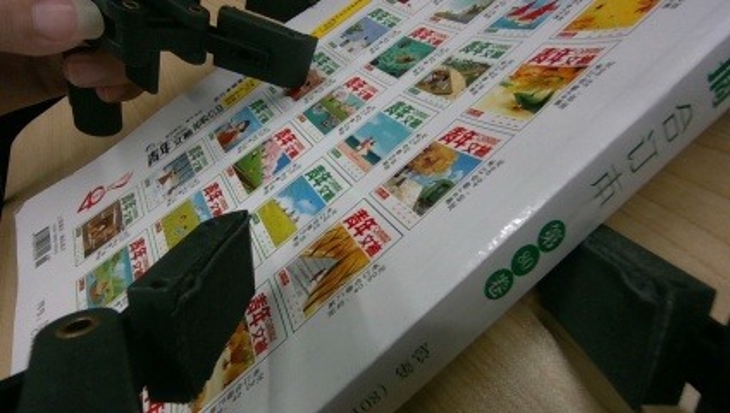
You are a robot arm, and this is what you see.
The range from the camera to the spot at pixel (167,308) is 2.3 in.
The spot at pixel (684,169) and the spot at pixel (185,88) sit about 10.5 in from each other.
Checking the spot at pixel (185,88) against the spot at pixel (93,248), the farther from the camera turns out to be the spot at pixel (185,88).
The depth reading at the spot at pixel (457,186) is 3.5 in.
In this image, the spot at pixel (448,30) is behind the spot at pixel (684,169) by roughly 1.8 in.
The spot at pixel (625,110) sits 3.0 in from the camera.
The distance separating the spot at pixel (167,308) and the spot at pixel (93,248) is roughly 5.1 in.
